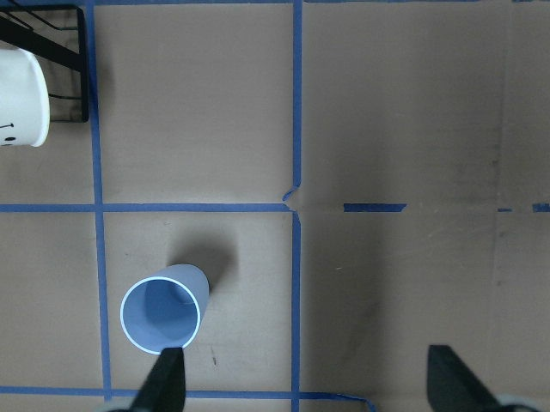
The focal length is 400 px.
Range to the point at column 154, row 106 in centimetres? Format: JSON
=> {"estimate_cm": 46.8}
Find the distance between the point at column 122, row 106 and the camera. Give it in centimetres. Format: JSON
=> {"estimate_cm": 46.9}
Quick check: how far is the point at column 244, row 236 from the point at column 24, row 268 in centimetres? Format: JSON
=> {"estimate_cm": 27.8}
